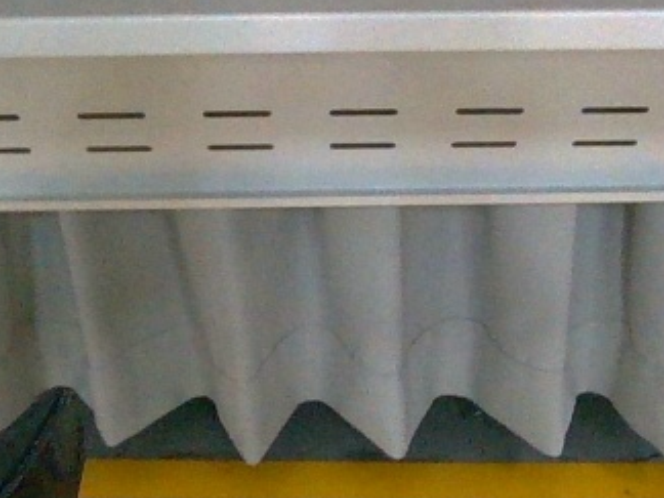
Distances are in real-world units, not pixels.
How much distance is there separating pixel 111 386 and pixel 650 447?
515mm

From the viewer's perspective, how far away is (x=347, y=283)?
2.479 ft

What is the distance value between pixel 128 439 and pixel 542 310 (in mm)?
389

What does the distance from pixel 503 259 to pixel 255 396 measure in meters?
0.258

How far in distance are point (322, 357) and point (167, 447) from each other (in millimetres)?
174

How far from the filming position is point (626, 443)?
78.9cm

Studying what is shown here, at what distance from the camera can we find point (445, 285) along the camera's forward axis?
0.807m

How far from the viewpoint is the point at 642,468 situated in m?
0.800

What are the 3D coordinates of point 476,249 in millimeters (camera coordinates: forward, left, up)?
(782, -137, 1)

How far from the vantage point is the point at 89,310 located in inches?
29.95

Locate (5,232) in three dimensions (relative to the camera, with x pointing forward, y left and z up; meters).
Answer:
(0.755, 0.306, 0.016)

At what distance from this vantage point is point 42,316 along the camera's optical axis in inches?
32.15

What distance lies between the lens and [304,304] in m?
0.806

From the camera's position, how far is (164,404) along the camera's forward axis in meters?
0.749

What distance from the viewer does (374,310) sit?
0.761 m

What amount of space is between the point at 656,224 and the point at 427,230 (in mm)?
200

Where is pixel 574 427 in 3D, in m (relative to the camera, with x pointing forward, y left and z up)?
(0.777, -0.227, -0.166)

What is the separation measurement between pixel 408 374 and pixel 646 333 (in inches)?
8.92
